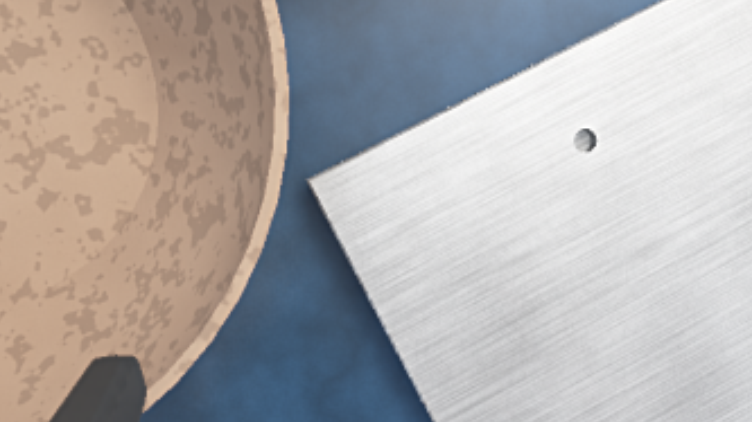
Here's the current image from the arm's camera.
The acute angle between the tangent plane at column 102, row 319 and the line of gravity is 37 deg.
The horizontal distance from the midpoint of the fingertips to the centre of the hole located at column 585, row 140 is 4 cm.
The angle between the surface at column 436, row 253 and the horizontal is 0 deg.
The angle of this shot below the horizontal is 84 deg.
